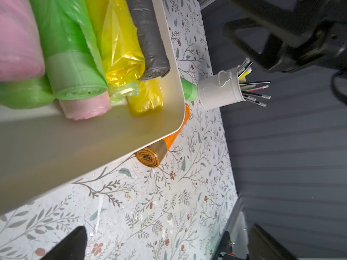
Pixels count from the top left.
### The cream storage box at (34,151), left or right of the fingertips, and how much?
Left 13.1 centimeters.

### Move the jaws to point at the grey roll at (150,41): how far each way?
Left 1.9 centimeters; up 10.0 centimeters.

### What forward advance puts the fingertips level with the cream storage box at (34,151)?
7.8 centimeters.

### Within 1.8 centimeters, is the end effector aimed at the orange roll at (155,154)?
No.

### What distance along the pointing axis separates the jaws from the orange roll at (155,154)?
14.6 centimeters.

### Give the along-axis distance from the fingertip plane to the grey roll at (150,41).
16.3 centimeters.

